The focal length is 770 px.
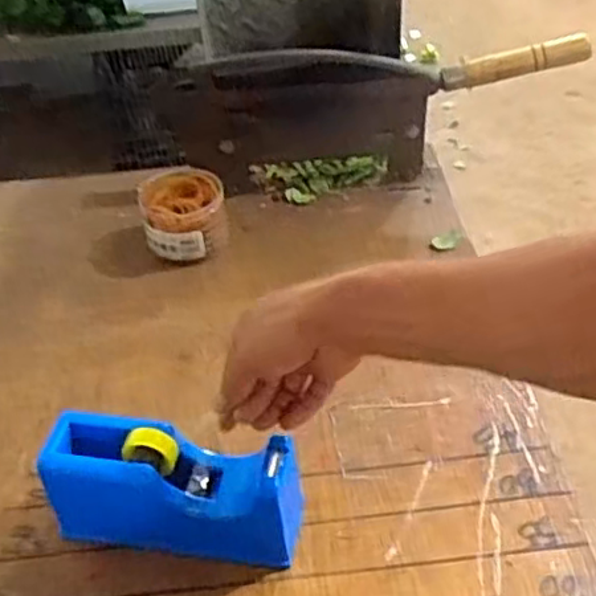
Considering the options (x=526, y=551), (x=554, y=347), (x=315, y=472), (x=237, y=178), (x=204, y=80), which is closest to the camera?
(x=554, y=347)

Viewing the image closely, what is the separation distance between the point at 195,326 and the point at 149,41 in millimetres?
756

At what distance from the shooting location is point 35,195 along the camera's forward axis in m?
0.985

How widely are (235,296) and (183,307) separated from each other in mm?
57

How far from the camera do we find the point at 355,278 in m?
0.482

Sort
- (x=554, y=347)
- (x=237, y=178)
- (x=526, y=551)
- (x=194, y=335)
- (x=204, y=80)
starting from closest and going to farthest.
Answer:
(x=554, y=347) → (x=526, y=551) → (x=194, y=335) → (x=204, y=80) → (x=237, y=178)

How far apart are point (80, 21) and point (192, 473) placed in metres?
0.975

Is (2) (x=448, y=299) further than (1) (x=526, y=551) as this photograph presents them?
No

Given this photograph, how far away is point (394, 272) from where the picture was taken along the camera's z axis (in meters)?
0.476

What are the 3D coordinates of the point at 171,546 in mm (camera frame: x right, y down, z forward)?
(-103, 202, 613)

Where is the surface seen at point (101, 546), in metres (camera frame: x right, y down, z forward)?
(-0.163, 0.205, 0.625)

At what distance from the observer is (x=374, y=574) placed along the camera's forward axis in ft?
1.953

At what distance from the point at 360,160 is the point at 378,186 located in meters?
0.040

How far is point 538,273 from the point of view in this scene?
41.3cm

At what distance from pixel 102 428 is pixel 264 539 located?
154mm

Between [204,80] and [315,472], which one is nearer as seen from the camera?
[315,472]

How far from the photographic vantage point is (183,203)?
90.2 centimetres

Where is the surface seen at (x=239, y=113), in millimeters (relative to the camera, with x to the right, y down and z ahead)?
(-70, -219, 940)

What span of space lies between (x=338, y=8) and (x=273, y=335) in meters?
0.830

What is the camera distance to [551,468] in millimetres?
656

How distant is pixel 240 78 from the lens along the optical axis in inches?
35.68

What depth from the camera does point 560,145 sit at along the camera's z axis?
232.7 cm

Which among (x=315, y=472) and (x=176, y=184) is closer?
(x=315, y=472)
